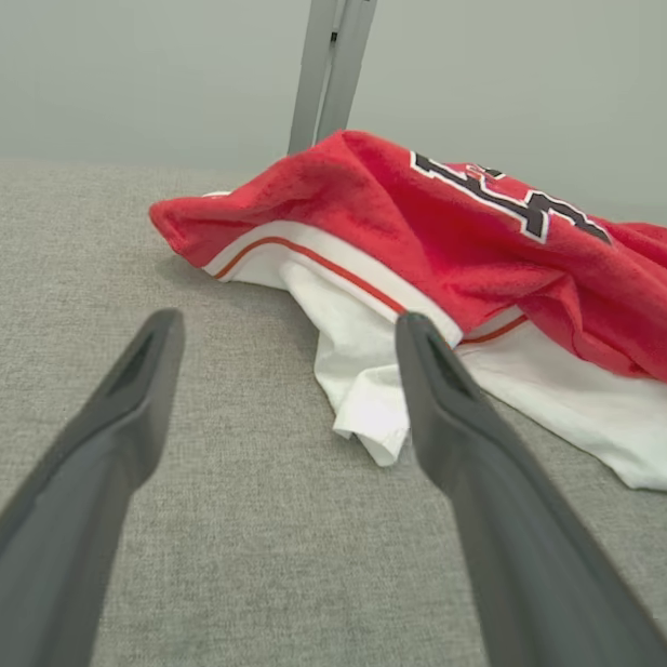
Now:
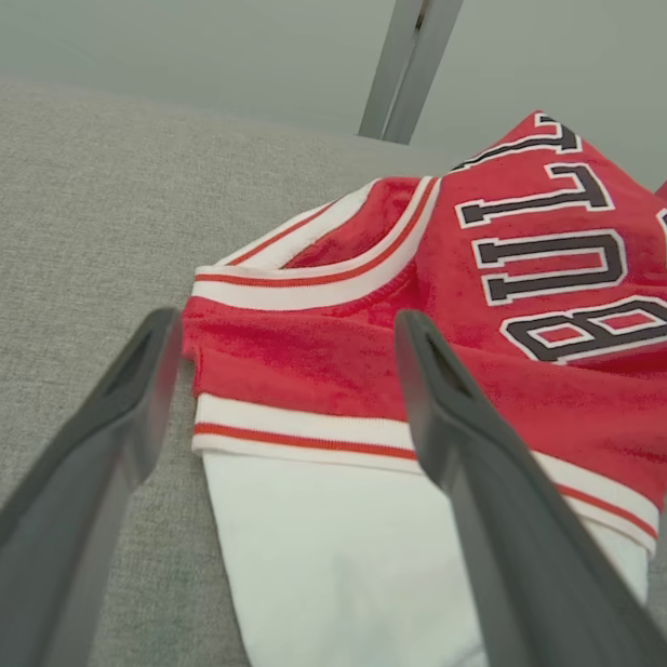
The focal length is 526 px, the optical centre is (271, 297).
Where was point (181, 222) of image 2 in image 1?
[93, 294]
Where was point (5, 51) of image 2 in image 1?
out of view
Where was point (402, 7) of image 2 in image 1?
[311, 39]
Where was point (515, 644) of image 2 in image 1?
on the gripper
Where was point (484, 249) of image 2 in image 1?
moved
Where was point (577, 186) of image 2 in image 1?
moved
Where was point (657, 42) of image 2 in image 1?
[555, 50]
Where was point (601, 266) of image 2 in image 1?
moved
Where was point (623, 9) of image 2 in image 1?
[519, 23]
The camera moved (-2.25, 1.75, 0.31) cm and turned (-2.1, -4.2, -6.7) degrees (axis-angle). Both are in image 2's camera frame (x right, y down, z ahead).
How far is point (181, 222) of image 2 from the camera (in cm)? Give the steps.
In image 1: (93, 294)
Lens distortion: small
Corrected for the turn = (93, 294) rotated by (2.1, 4.2, 6.7) degrees = (137, 257)
Parallax in x = 137 - 181 = -44 px
Pixels from centre = 137 - 271 = -134 px
Depth = (focal length · move right - pixels from centre · move ahead) / parallax = (526 · (-2.25) - (-134) · 0.31) / (-44) = (-1183.5 - (-41.54)) / (-44) = -1141.96 / (-44) = 26.0 cm
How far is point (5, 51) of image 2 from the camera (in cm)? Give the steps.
In image 1: out of view, so can't triangulate
Depth ≈ 65.4 cm
